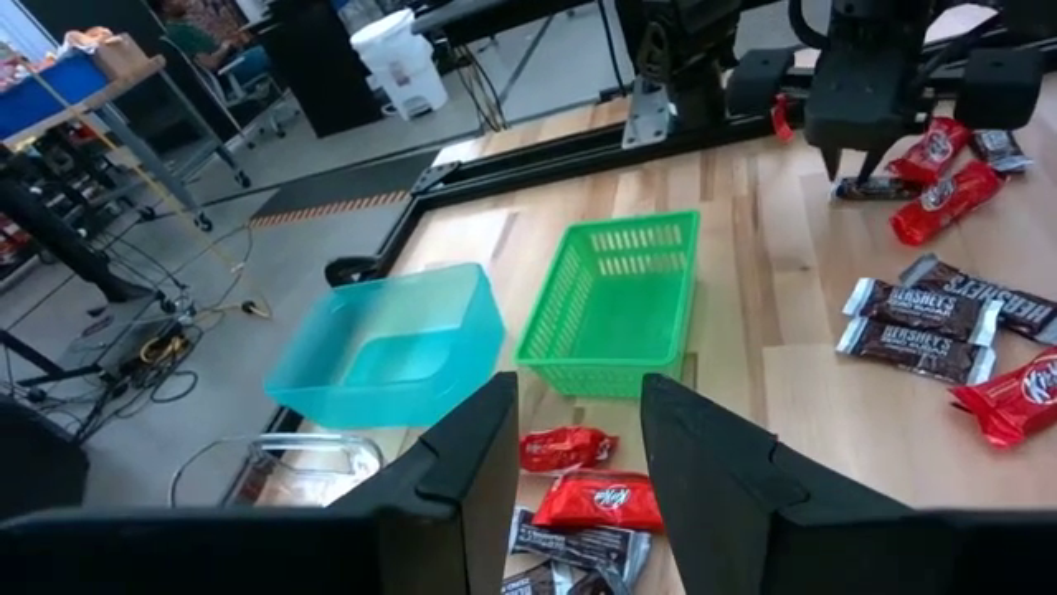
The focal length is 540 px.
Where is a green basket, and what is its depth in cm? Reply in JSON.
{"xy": [615, 306], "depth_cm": 44.8}
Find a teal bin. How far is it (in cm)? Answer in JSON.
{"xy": [398, 337], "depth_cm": 53.4}
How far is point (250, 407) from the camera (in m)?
2.080
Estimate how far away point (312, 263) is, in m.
2.792
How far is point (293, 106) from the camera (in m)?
4.888
